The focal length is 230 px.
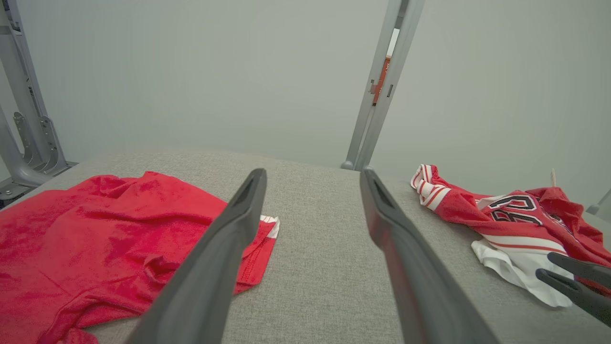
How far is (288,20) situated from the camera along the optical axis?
1.932 feet

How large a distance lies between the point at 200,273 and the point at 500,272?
339 mm

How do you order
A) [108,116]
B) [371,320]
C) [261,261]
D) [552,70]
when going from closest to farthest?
[371,320] → [261,261] → [552,70] → [108,116]

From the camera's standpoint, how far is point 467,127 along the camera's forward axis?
0.70m

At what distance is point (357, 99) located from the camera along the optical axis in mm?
677

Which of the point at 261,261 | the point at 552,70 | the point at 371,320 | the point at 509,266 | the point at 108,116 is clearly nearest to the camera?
the point at 371,320

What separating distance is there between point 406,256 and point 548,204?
380mm

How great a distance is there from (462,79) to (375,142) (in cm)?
28.5

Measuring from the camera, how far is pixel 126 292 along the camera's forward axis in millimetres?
175

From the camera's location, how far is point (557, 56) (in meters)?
0.60

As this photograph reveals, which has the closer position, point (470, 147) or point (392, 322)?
point (392, 322)

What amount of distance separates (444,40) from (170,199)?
708 millimetres

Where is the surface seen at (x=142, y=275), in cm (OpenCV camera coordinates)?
(-13.3, 9.1, 18.9)

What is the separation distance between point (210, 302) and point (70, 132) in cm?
102.5

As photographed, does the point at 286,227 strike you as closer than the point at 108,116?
Yes

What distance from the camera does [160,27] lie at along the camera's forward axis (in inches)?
23.63

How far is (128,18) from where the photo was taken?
589mm

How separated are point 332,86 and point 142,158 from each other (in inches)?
19.45

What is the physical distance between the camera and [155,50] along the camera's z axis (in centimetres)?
62.7

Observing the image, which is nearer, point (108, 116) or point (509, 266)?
point (509, 266)

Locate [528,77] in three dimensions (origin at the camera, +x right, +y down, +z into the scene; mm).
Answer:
(621, -241, 626)

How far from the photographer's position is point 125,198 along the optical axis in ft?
0.79

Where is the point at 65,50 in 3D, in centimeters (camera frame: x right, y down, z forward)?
(-67.6, -32.1, 62.5)
